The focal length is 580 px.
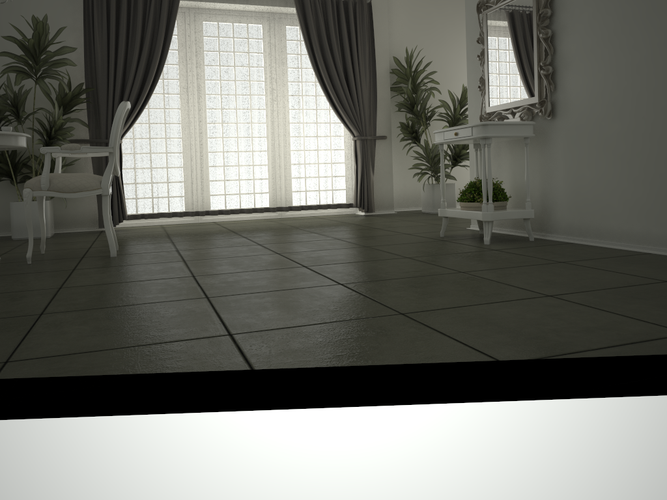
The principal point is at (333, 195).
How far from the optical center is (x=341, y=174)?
6.99 meters

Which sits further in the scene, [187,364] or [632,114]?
[632,114]

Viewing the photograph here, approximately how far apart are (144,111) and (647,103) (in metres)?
4.89

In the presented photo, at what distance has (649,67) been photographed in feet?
10.3

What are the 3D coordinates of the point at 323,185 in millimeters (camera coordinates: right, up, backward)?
(-121, 125, -6873)

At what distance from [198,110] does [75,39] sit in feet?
4.75

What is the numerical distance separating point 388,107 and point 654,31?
4.27 metres

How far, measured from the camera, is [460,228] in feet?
16.1

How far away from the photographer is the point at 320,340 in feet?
5.51

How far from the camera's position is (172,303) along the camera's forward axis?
7.49ft

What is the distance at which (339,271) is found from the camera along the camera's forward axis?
9.50ft

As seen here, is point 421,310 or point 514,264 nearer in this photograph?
point 421,310

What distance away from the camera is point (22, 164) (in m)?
5.55

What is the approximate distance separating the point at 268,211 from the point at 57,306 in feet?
14.6

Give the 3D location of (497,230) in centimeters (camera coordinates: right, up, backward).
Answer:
(129, -27, -451)

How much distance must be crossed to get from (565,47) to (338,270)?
7.05ft

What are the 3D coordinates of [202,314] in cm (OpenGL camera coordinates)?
(-47, -43, -206)

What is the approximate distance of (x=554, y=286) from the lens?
2348 mm

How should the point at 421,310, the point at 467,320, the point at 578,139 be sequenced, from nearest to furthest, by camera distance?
the point at 467,320
the point at 421,310
the point at 578,139

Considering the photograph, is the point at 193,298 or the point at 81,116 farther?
the point at 81,116

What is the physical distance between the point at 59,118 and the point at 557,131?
14.3ft

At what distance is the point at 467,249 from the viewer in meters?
3.56

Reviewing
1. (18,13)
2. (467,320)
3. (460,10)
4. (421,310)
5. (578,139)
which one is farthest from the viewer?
(460,10)
